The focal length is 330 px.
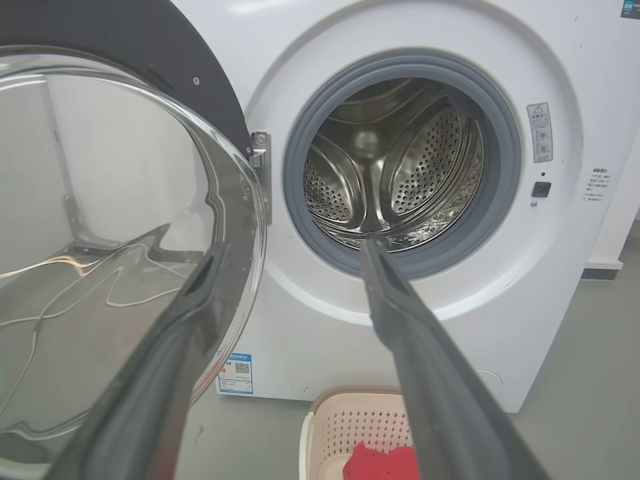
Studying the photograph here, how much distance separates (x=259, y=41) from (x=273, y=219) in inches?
9.73

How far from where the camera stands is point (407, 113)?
78.9 centimetres

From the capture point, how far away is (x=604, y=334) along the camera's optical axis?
0.940 m

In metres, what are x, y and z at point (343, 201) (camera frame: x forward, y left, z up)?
(0.895, -0.062, 0.106)

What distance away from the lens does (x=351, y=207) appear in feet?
2.969

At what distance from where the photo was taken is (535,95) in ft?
1.419

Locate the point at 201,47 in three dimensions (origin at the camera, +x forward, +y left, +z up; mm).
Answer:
(307, 117, 188)

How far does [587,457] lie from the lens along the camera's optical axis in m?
0.625

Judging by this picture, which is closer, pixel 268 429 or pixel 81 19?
pixel 81 19

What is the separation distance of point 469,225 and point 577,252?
6.37 inches

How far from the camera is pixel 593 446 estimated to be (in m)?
0.644

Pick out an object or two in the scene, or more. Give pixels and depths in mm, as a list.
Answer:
- white washing machine (545,281): 532 mm

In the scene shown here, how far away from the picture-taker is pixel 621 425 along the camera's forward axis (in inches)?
26.95

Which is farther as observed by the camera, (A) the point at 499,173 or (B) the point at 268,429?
(B) the point at 268,429

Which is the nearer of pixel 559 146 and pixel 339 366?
pixel 559 146

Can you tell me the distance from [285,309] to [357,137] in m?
0.486

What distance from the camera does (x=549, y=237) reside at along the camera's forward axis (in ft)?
1.666

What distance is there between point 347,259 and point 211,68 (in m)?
0.344
